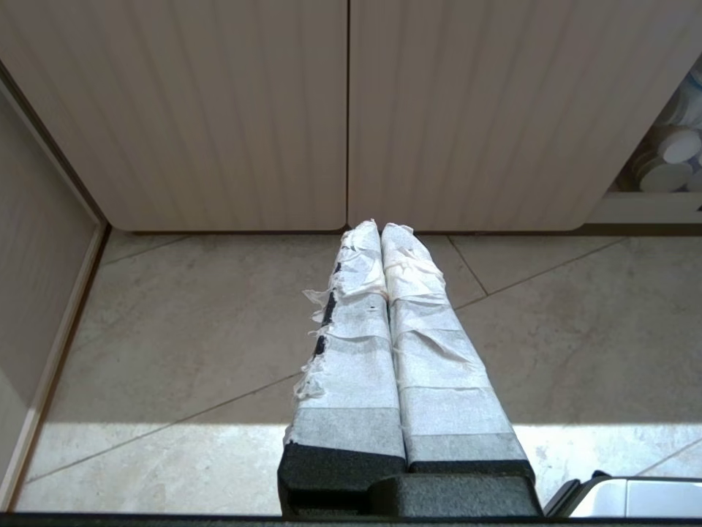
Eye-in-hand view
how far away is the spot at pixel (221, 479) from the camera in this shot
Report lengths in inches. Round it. Looks like 26 inches.
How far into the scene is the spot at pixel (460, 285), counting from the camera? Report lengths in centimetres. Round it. Its depth is about 85 centimetres.
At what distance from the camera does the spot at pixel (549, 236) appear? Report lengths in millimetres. It's about 921 millimetres away.
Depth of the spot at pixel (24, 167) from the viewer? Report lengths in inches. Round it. It's 27 inches away.
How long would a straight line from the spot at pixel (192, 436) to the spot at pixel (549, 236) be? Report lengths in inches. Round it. Close to 28 inches.
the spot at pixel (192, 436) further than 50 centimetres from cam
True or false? true
